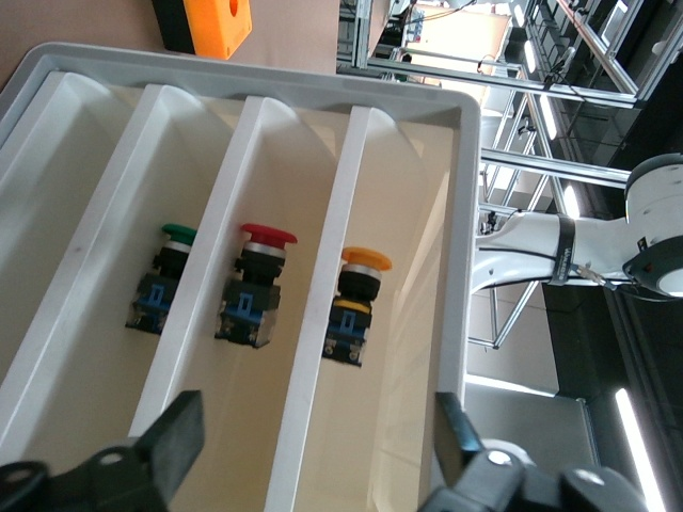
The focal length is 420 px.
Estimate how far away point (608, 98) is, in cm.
169.6
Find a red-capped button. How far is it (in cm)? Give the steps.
Position in the image: (267, 235)
Edges: (243, 230), (296, 242)
Size in the image = sqrt((296 - 243)**2 + (242 - 230)**2) = 54 px
Actual size ~ 3.7 cm
Distance from the camera = focal length * actual size / size in the image = 420 * 3.7 / 54 = 28.8 cm
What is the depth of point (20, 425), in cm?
19.8
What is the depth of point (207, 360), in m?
0.251
